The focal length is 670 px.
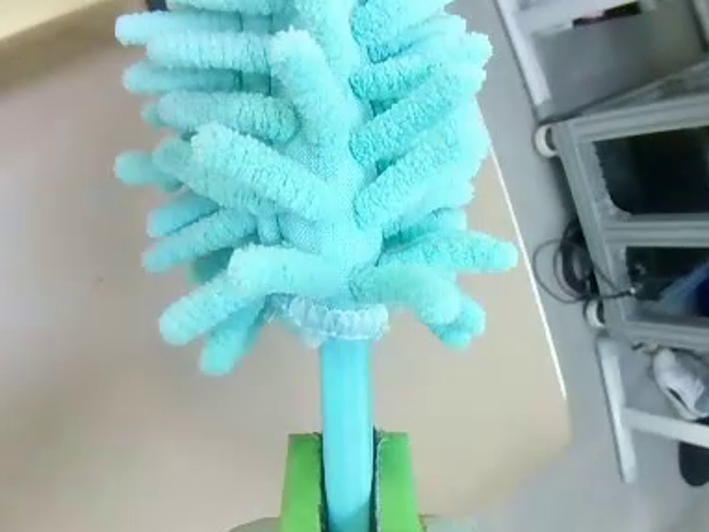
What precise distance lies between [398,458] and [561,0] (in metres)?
1.558

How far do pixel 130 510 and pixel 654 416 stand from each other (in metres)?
1.718

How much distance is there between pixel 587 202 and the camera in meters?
1.628

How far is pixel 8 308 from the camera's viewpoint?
1.053 ft

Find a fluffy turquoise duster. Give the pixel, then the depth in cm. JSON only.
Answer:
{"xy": [316, 112], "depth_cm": 11.4}

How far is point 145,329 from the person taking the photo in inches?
14.16

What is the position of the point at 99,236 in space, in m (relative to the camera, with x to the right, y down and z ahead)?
(-0.137, -0.017, 0.345)

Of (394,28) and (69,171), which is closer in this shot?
(394,28)

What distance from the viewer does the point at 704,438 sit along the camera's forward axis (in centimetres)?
159.1

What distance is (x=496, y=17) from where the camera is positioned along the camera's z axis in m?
1.567

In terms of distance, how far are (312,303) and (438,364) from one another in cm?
34.7

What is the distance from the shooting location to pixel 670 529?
1.986 m

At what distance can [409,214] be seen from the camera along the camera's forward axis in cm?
12.6

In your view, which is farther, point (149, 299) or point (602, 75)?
point (602, 75)

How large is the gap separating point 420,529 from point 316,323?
0.044 metres

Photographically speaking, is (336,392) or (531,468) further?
(531,468)

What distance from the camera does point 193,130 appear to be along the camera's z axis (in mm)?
122

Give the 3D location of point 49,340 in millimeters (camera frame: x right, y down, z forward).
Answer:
(-163, 38, 333)
